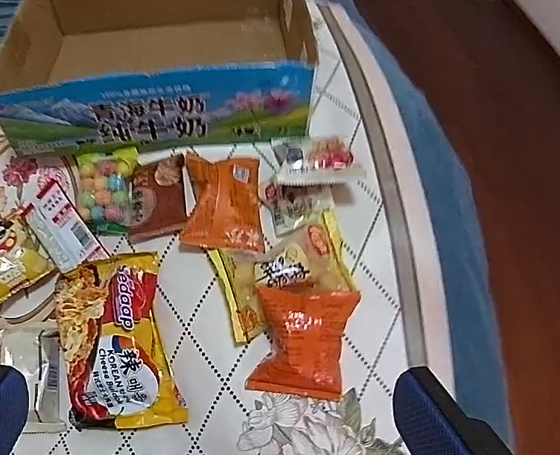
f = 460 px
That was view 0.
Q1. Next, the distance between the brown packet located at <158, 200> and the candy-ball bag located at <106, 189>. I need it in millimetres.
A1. 56

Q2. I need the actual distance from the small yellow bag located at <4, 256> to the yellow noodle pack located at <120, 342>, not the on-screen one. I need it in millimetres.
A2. 164

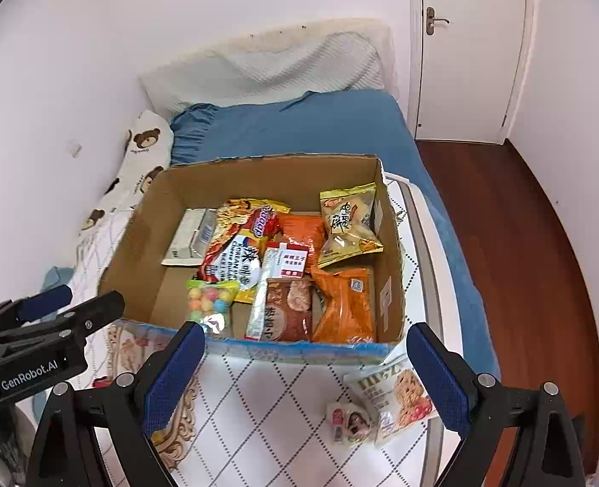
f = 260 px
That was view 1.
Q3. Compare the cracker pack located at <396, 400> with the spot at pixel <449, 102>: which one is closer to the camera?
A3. cracker pack located at <396, 400>

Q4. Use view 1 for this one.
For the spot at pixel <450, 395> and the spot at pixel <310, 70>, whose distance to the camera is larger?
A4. spot at pixel <310, 70>

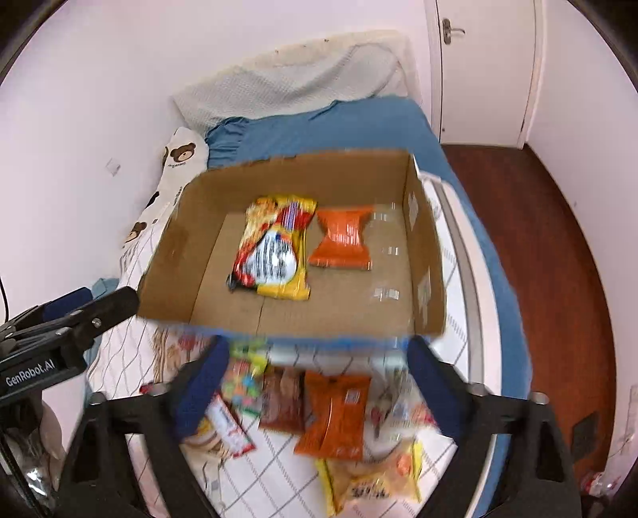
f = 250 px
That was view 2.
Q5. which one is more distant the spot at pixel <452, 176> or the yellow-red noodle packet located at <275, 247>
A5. spot at pixel <452, 176>

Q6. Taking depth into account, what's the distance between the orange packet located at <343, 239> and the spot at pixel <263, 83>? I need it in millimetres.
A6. 1341

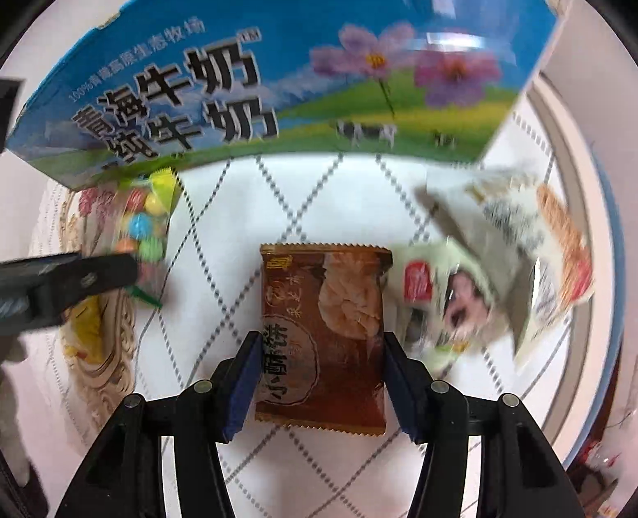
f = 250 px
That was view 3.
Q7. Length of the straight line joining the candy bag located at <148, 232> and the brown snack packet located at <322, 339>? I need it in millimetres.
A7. 126

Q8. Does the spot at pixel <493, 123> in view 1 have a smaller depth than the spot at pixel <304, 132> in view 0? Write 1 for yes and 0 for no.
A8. 0

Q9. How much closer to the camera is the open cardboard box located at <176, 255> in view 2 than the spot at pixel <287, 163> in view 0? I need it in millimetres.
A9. 167

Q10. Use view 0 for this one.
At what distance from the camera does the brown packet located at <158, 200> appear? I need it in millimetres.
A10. 452

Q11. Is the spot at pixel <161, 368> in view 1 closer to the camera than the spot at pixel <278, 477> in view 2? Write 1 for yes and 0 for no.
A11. 1

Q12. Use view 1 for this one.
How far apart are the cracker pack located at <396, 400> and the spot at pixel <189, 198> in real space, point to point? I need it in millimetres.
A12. 413

